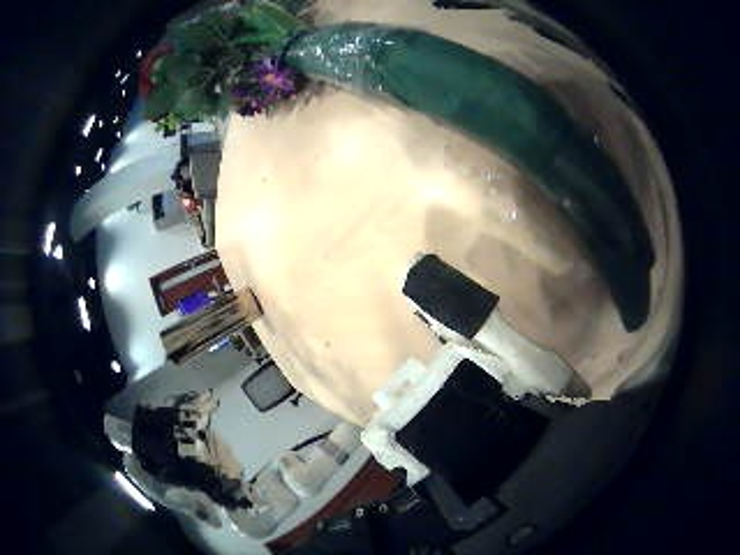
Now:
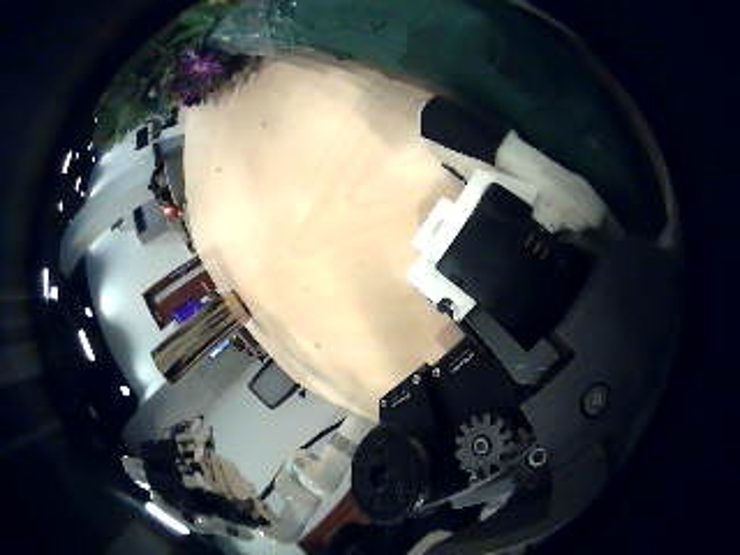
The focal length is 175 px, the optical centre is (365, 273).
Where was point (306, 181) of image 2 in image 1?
[347, 204]
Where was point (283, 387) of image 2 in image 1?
[277, 391]
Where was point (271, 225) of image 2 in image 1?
[307, 234]
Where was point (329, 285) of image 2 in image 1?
[351, 289]
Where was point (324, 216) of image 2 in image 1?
[358, 233]
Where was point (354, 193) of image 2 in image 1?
[385, 219]
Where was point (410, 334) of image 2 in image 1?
[415, 334]
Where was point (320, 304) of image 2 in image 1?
[339, 305]
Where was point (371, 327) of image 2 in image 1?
[382, 327]
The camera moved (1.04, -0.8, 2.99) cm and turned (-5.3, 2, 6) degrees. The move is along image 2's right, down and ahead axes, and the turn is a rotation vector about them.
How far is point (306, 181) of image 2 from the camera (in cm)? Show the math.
Same point in image 1: (347, 204)
Lens distortion: too large to triangulate
Estimated depth ≈ 9.3 cm
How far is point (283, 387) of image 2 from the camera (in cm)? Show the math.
Same point in image 1: (277, 391)
Lens distortion: too large to triangulate
Estimated depth ≈ 153.5 cm
